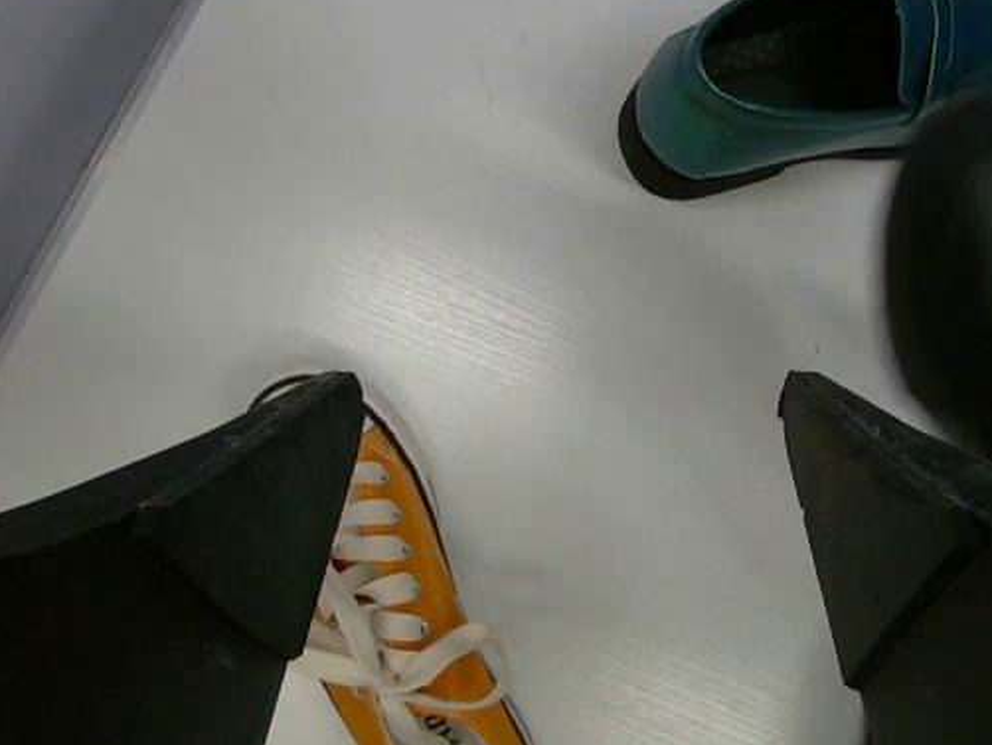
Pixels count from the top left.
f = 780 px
If this image were projected onto a thin translucent screen, which side of the dark green leather-look loafer would the orange sneaker seem to be on, right or left, to someone standing beside the projector?
=> left
Does a push to the right in the image carry the dark green leather-look loafer toward or away from the orange sneaker?
=> away from
